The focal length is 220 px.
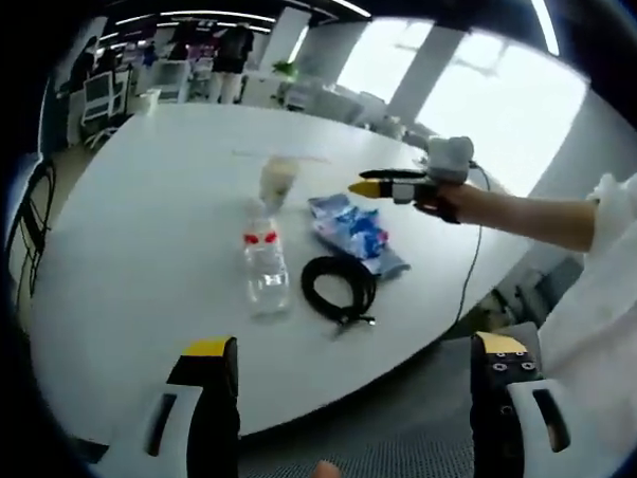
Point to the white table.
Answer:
(146, 195)

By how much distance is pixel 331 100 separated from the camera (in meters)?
1.498

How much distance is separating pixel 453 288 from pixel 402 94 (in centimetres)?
319.5

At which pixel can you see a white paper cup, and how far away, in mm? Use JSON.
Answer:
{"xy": [276, 179], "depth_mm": 364}

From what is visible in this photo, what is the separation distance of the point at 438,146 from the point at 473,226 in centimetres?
67.2

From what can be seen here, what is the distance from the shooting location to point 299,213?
0.433 metres

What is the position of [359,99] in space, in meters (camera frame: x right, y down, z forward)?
(0.376, -1.448, 1.986)

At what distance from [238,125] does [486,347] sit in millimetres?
860

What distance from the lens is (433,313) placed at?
34.5 centimetres

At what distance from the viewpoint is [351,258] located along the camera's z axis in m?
0.357

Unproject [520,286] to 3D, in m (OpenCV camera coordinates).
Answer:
(1.771, 0.417, 1.365)

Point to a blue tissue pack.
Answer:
[355, 228]

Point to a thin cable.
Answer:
(470, 269)

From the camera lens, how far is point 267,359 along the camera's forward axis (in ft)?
0.722

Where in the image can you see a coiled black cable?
[337, 288]

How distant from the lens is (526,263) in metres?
1.379

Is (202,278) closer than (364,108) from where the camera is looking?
Yes

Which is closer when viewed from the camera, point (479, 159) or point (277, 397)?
point (277, 397)

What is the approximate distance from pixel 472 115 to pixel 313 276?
8.970 feet

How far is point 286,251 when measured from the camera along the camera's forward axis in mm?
349

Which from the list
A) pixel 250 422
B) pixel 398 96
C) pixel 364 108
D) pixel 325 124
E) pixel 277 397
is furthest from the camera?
pixel 398 96

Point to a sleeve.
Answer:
(612, 300)

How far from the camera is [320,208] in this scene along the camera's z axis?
44.7cm
